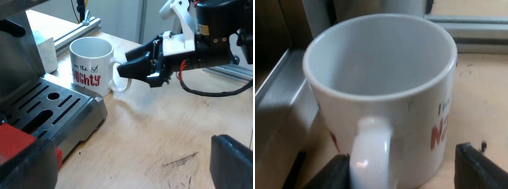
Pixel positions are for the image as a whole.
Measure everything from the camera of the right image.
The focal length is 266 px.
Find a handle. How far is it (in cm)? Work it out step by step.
Position in the image: (369, 160)
Edge pixels: (349, 162), (389, 162)
Size in pixels = 389 - 349 = 40 px
True size ~ 1.7 cm
Distance = focal length * true size / size in pixels = 266 * 1.7 / 40 = 11.3 cm
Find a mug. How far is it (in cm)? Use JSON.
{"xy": [385, 74], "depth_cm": 19.3}
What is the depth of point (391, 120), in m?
0.127
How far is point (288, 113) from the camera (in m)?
0.178
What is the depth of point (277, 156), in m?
0.168
